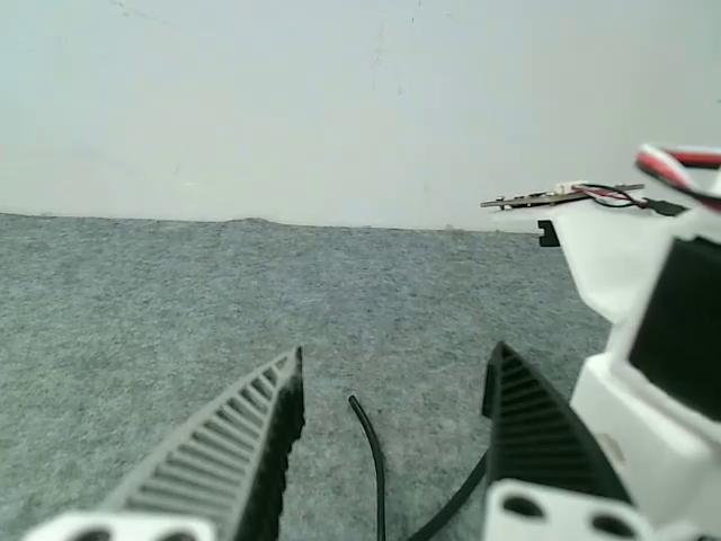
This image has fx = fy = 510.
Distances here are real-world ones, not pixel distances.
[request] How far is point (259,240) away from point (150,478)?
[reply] Around 375mm
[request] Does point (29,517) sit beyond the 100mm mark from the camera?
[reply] Yes
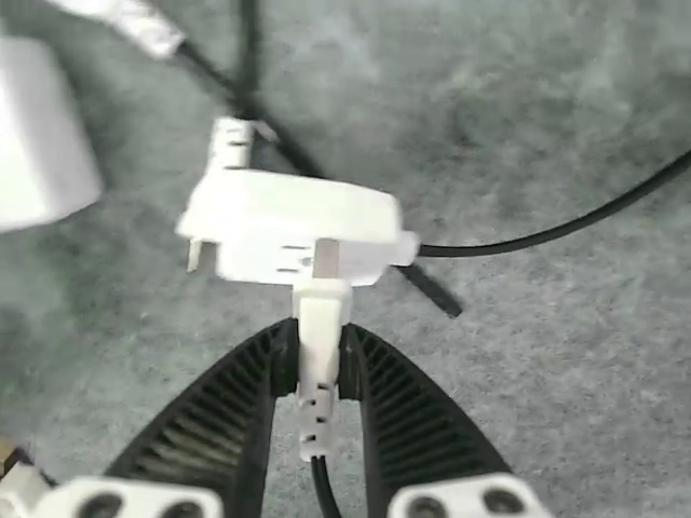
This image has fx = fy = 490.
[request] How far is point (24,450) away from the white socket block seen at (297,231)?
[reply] Around 175mm
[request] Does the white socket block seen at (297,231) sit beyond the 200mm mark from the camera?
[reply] No
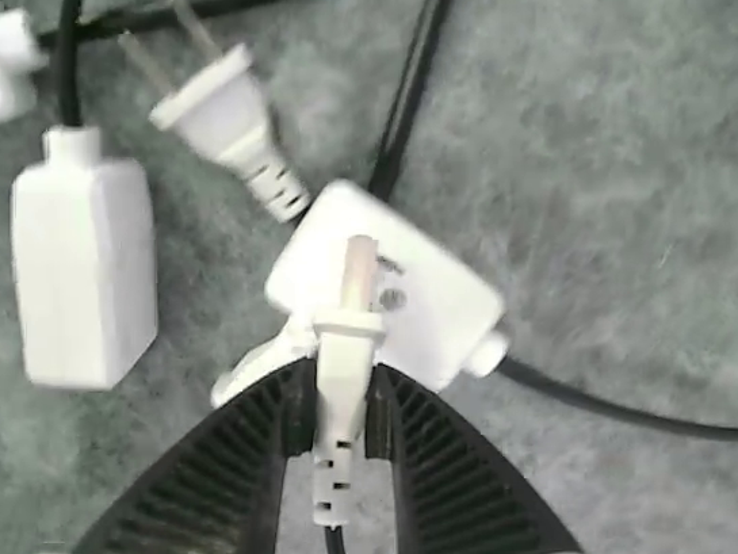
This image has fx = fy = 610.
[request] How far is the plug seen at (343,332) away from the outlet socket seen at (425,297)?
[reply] Around 24mm
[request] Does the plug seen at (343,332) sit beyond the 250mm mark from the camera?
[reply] No
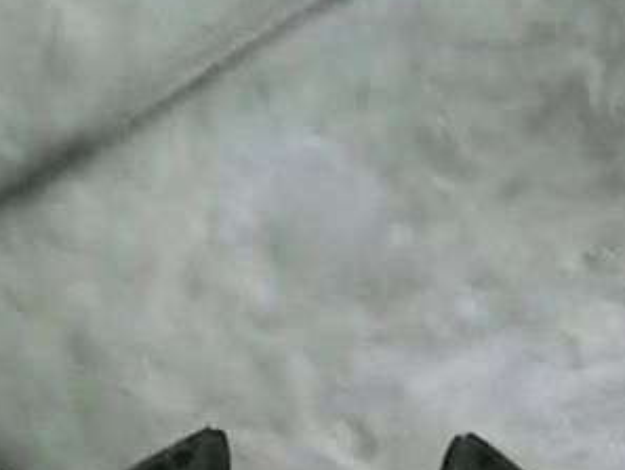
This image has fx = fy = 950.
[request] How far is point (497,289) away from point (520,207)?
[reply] Around 15mm
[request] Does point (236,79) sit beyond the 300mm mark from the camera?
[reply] No
